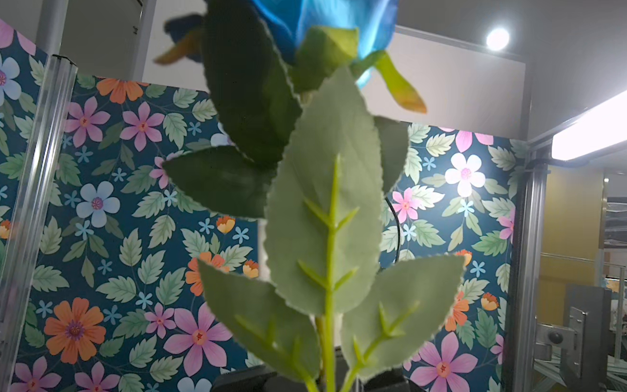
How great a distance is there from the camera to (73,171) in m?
0.707

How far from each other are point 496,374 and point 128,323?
76.0cm

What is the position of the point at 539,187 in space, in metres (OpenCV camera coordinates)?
(0.475, -0.016, 0.641)

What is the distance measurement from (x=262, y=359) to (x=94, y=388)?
2.504ft

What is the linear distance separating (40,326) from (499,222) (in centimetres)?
96.4

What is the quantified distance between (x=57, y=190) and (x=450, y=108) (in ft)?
2.985

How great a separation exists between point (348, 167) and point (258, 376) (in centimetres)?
12.9

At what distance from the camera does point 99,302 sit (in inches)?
26.16

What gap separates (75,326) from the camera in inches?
25.96

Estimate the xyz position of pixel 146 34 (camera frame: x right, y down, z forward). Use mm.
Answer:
(-377, -343, 792)

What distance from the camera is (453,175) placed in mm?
675

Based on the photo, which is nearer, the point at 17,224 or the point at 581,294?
the point at 581,294

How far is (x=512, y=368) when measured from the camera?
598 mm

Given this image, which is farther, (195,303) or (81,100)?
(81,100)

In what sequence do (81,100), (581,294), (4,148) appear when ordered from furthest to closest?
1. (81,100)
2. (4,148)
3. (581,294)

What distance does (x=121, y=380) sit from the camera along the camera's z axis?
0.641 metres

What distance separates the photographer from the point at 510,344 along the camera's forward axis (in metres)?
0.611

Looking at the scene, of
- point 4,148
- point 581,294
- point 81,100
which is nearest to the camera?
point 581,294

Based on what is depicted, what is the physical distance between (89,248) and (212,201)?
2.350 feet

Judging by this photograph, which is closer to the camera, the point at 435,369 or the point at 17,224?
the point at 435,369

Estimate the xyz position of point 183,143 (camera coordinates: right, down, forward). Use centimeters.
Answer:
(-27.1, -10.1, 70.5)

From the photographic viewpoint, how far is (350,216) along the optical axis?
0.080 metres

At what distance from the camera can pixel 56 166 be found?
0.709m
